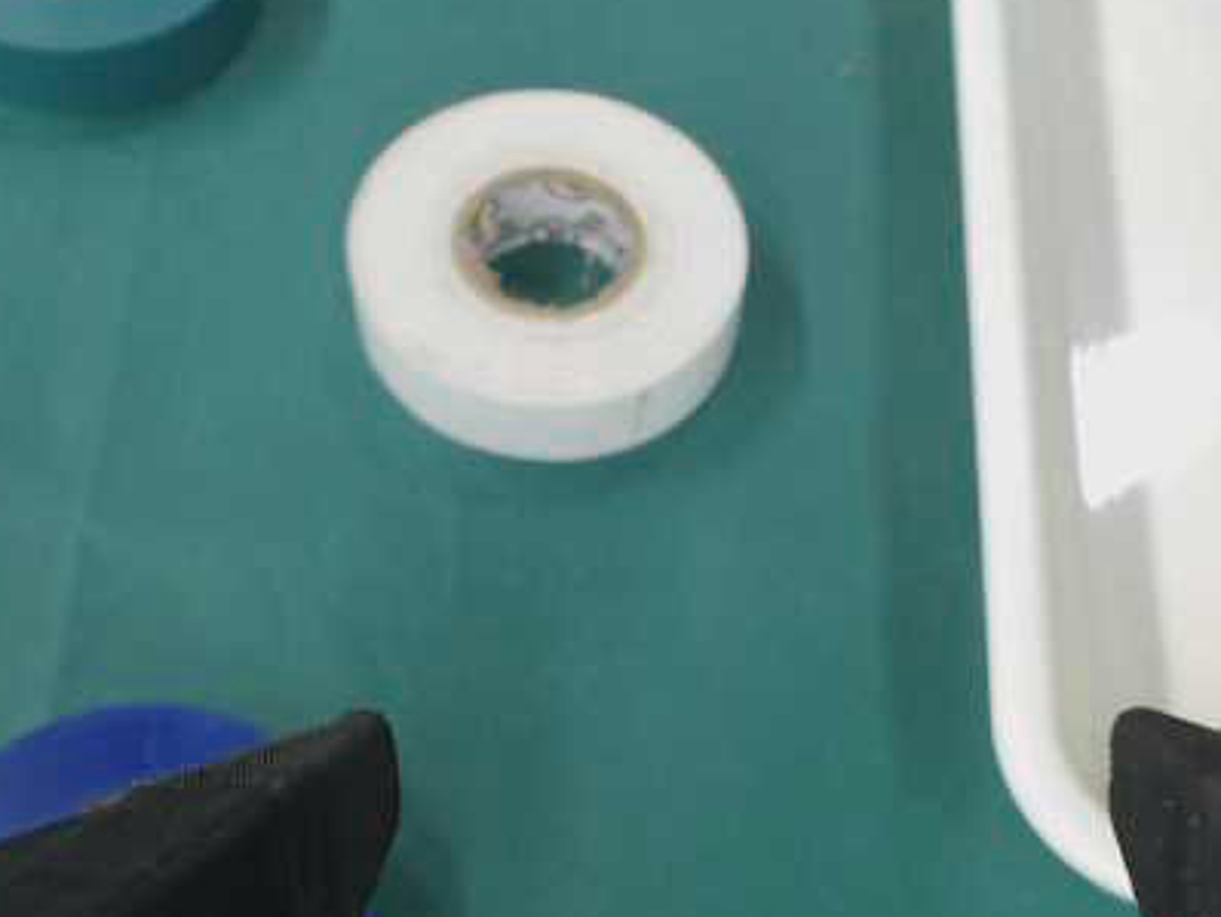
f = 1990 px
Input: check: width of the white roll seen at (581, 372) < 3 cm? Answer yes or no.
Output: no
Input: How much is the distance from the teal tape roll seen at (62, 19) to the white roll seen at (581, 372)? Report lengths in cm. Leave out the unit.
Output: 13.0
